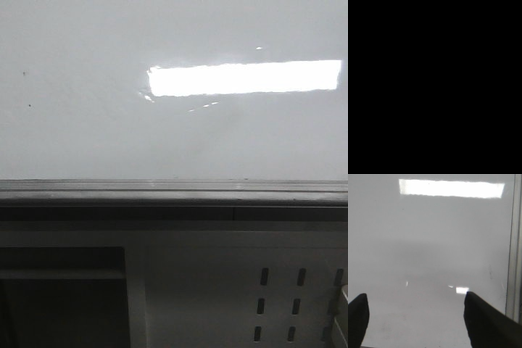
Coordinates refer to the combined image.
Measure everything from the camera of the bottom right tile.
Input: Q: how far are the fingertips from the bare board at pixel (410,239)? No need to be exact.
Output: The bare board at pixel (410,239) is 7 inches away.
